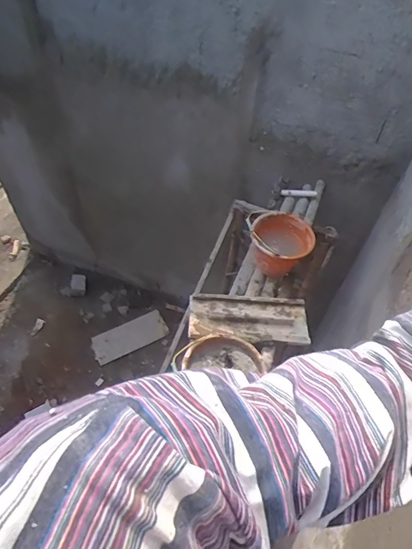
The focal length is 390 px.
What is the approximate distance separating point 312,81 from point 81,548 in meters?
2.200

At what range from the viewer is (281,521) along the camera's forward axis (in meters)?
0.208

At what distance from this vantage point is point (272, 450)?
208 millimetres

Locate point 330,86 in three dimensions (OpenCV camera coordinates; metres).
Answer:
(0.625, -0.944, 1.973)

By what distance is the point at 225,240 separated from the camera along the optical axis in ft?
7.444

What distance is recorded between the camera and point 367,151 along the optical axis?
2153mm

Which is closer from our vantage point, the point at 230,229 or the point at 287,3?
the point at 287,3

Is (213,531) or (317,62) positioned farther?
(317,62)

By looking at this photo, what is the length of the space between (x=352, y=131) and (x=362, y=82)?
26.7cm

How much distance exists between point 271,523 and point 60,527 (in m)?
0.110

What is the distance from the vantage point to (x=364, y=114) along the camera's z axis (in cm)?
199.6

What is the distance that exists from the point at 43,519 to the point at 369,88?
2152 millimetres

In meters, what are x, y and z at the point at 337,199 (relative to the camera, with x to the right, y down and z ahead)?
(0.807, -0.461, 2.403)

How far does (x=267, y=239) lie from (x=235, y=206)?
622 mm

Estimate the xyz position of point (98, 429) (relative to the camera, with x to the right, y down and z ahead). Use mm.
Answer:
(-50, 72, 182)

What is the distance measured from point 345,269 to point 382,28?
4.681 ft

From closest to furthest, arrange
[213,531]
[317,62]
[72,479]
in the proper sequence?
1. [72,479]
2. [213,531]
3. [317,62]

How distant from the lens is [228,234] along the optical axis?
233.1 centimetres

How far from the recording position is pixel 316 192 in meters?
2.161

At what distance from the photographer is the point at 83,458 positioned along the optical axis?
169mm

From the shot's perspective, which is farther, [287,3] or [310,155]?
[310,155]

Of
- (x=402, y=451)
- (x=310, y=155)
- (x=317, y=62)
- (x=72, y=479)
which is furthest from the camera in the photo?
(x=310, y=155)

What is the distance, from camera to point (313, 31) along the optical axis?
5.837 ft
